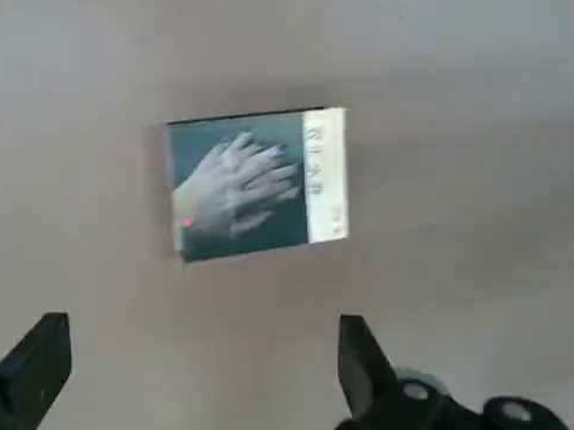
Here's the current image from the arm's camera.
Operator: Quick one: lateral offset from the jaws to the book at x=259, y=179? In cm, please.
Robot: Right 3.4 cm.
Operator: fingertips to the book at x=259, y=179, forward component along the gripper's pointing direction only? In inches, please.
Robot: Approximately 15.1 in.
